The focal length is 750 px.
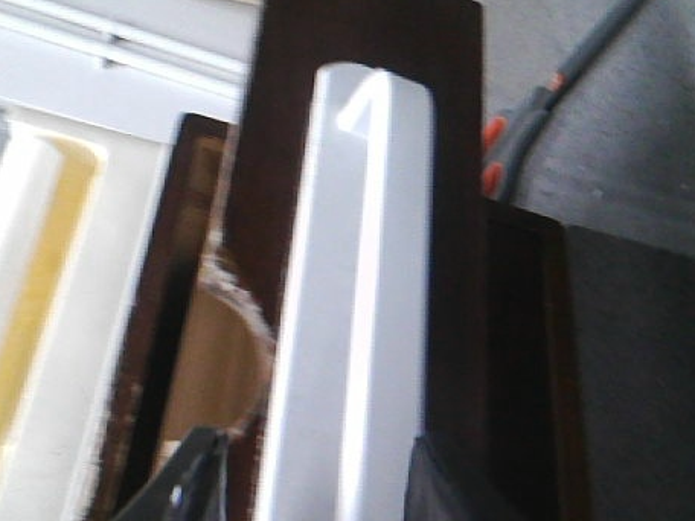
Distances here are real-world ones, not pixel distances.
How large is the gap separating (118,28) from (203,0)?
0.167 meters

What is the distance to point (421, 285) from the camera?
160 mm

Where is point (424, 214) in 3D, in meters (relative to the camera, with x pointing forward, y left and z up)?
(0.170, -0.017, 0.010)

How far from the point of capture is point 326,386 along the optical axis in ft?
0.566

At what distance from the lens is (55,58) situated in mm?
1010

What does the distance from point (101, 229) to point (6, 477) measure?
10.9 cm

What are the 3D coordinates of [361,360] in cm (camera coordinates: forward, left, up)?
(14.7, -0.3, -2.0)

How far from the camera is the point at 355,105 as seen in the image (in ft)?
0.665

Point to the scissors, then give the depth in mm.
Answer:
(541, 93), 459 mm

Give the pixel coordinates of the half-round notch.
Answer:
(220, 348)

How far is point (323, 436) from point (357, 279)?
0.042 meters

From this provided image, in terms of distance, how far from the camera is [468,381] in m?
0.191

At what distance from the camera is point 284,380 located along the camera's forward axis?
17.0cm

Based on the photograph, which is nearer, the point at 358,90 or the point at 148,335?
the point at 358,90

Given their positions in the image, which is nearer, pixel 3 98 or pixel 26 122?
pixel 26 122

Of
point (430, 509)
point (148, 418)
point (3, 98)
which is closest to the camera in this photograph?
point (430, 509)

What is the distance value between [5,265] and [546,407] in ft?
0.793

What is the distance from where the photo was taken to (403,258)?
161mm

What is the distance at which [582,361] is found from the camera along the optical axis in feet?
1.181
